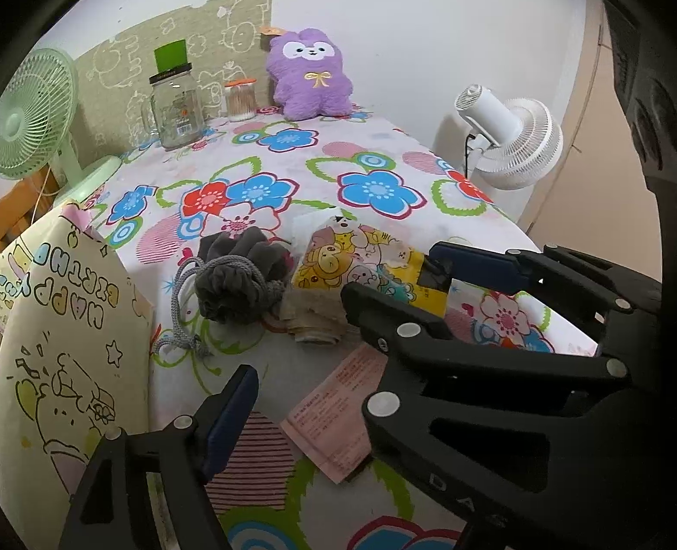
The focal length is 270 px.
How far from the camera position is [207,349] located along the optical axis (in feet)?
0.441

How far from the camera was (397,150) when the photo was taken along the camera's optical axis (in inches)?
12.10

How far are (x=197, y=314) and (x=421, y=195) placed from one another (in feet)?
0.699

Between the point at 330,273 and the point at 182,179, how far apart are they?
26.0 centimetres

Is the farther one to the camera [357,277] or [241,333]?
[241,333]

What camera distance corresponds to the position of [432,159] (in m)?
0.301

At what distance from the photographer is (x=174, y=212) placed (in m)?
0.220

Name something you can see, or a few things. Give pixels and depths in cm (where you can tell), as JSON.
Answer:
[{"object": "purple plush toy", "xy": [311, 73], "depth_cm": 34.5}, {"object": "cotton swab jar", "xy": [240, 99], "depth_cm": 37.6}, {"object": "grey drawstring pouch", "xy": [239, 277], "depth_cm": 12.3}, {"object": "glass jar", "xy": [177, 108]}, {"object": "pink paper slip", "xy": [339, 411], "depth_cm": 10.9}, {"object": "green fan", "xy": [31, 121]}]

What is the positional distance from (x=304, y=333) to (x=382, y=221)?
0.378ft

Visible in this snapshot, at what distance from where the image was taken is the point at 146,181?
0.273 meters

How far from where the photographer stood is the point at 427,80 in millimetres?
514

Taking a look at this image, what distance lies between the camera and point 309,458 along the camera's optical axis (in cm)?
9.6

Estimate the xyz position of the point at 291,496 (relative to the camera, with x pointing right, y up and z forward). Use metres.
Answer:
(-0.022, -0.098, 0.087)

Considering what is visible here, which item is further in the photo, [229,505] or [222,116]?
[222,116]

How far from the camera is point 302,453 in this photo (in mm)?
102

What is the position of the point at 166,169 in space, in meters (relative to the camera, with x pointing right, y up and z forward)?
(-0.234, 0.150, 0.290)

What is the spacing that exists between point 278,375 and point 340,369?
0.107ft

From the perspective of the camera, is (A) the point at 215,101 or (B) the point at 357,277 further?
(A) the point at 215,101
